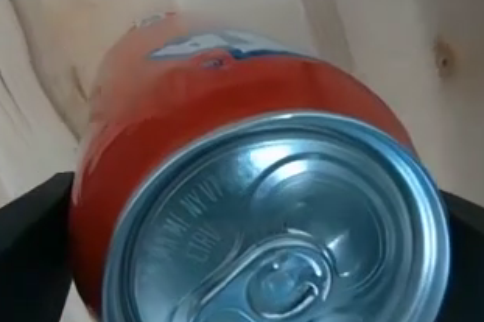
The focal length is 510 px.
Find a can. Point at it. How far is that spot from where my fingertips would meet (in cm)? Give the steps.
Where the fingertips would meet: at (239, 196), depth ≈ 11.0 cm
Can: at (262, 249), depth ≈ 7.8 cm
Ahead = object depth - fingertip depth = 7.8 - 11.0 = -3.2 cm
Right of the fingertips ≈ 0.1 cm
Down from the fingertips ≈ 0.3 cm
Straight-line distance = sqrt(ahead^2 + right^2 + down^2) = sqrt((-3.2)^2 + 0.1^2 + 0.3^2) = 3.2 cm
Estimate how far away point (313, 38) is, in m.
0.190
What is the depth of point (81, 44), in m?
0.182
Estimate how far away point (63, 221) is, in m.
0.089
